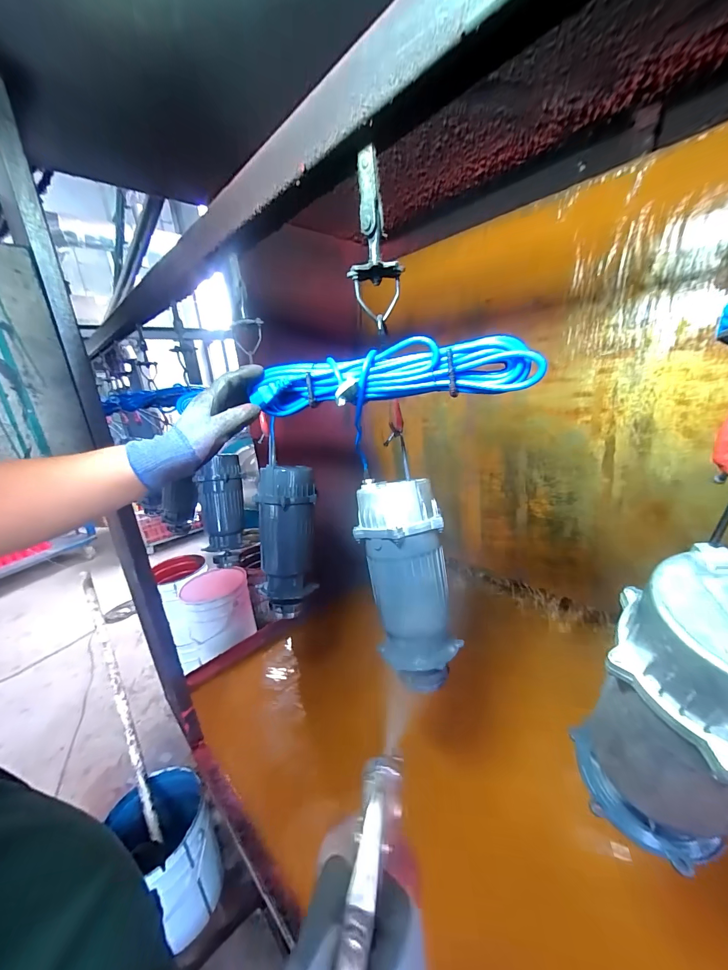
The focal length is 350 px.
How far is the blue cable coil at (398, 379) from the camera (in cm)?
44.2
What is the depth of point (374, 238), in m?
0.459
